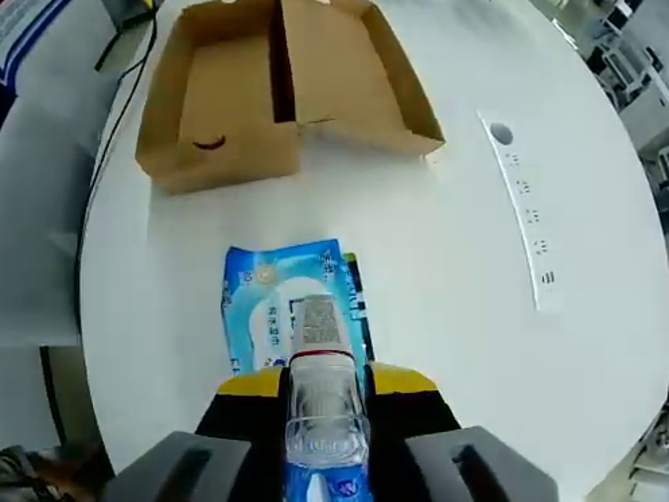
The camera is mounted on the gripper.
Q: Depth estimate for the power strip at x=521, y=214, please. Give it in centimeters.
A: 30.7
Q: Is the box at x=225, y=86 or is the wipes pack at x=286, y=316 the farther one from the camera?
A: box
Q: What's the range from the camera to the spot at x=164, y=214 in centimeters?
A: 28.0
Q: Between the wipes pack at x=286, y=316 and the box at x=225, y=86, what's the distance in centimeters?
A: 31.5
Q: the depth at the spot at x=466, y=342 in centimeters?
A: 26.8
